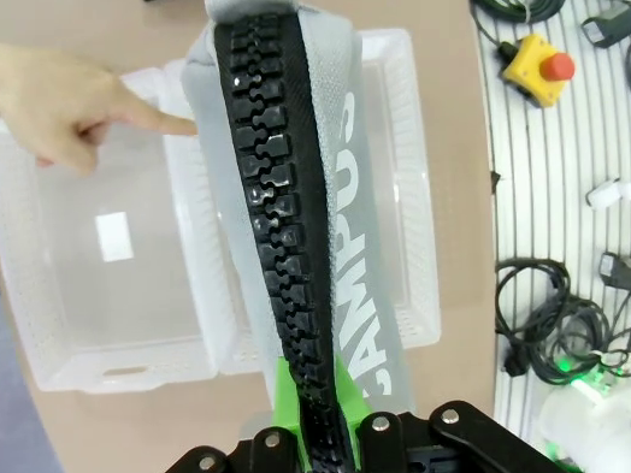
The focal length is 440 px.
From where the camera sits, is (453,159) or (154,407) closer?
(453,159)

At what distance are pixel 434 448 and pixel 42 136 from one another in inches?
10.87

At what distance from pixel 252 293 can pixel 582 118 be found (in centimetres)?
63.0

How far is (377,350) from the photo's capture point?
0.159m

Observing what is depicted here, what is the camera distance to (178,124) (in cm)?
30.0

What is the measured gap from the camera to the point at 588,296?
61.3 centimetres

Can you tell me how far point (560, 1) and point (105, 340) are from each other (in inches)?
29.73

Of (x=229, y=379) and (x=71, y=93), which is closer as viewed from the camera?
(x=71, y=93)

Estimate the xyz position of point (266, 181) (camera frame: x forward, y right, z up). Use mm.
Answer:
(113, -13, 14)

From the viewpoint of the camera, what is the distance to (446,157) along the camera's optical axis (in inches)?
17.29

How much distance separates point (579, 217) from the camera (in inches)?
23.24

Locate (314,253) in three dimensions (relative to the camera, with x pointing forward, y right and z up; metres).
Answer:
(0.114, 0.000, -0.004)

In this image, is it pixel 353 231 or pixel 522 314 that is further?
pixel 522 314

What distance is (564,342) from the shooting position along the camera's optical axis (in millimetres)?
602

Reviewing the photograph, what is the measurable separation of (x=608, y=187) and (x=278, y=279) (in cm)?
62.9

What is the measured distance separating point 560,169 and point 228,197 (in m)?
0.597

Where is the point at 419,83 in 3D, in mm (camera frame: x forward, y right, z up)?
(426, 108, 158)

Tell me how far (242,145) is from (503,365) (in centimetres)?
62.8

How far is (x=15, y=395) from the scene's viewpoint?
1.386m

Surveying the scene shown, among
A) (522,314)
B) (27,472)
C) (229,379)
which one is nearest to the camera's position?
(229,379)

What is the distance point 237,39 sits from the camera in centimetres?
11.5

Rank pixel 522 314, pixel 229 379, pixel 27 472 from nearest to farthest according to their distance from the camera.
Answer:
1. pixel 229 379
2. pixel 522 314
3. pixel 27 472

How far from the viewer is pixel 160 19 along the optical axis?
404mm
